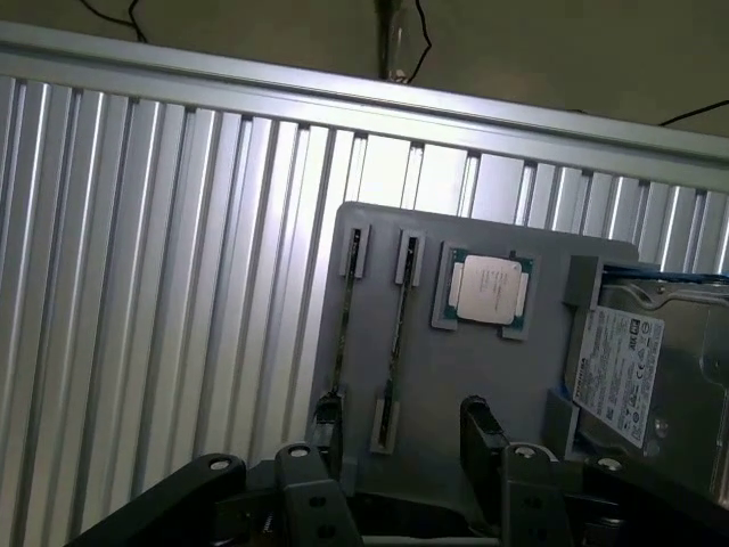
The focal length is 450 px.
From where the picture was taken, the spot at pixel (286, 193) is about 31 cm away.
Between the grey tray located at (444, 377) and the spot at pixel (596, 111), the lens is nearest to the grey tray located at (444, 377).
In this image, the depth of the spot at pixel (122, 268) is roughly 31 cm.
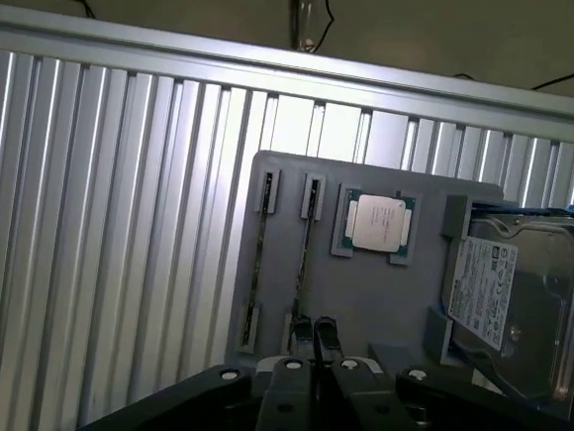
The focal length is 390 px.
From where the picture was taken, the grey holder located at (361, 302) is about 32 cm away.
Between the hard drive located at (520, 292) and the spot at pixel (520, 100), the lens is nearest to the hard drive located at (520, 292).
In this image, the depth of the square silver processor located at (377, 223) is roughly 31 cm.
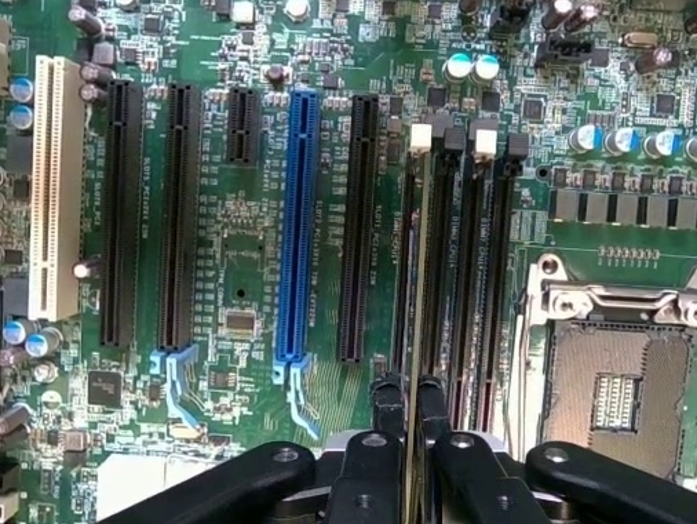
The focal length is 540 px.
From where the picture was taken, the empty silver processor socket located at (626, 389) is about 19 cm away.
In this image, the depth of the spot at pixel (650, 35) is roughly 18 cm.
